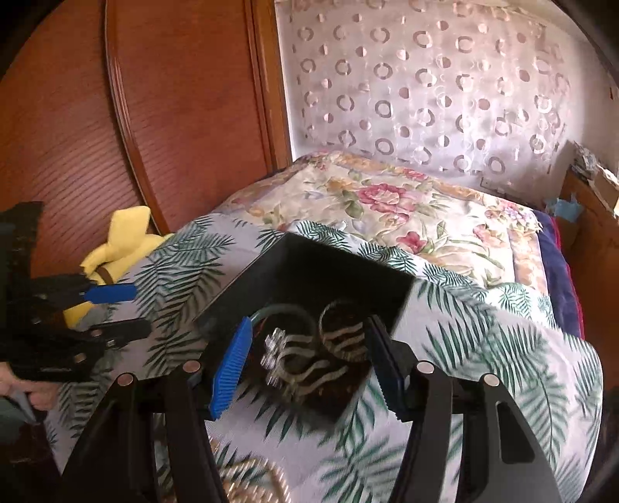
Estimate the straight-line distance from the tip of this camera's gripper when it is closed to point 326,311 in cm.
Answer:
8.3

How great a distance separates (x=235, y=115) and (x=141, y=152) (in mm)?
492

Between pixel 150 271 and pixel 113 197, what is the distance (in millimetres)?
590

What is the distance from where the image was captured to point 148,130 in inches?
23.74

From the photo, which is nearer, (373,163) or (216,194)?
(216,194)

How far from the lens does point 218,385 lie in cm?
7.0

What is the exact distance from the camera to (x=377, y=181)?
1066 millimetres

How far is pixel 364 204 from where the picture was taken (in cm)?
89.7

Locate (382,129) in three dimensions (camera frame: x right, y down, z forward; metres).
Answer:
(0.591, -1.060, 1.634)

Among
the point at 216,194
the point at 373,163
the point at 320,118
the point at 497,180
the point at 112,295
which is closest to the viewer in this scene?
the point at 112,295

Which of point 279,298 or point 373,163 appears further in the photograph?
point 373,163

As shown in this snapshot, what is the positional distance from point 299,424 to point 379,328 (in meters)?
0.110

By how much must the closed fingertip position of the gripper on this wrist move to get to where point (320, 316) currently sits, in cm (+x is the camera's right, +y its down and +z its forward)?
(0.9, 1.2, 7.9)

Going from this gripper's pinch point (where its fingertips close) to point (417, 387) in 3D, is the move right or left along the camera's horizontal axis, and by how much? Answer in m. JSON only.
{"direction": "right", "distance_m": 0.037}

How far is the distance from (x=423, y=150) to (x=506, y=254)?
4.206ft

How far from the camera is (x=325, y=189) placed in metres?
1.004

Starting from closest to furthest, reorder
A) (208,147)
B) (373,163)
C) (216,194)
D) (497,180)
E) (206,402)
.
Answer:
1. (206,402)
2. (208,147)
3. (216,194)
4. (373,163)
5. (497,180)

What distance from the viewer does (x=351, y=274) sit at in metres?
0.202

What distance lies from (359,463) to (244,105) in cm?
125.7

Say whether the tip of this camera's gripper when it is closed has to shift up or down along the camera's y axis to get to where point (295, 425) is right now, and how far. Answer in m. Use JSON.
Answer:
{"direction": "down", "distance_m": 0.087}

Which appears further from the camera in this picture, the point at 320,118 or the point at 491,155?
the point at 320,118

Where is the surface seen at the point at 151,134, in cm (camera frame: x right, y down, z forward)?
(-55.9, -45.1, 62.0)

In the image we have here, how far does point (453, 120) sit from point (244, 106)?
4.723ft

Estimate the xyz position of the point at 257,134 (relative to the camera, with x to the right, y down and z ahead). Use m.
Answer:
(-0.260, -0.652, 1.088)

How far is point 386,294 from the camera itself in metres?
0.187

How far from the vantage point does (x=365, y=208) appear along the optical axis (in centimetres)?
88.0

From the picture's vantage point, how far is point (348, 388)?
0.159 metres
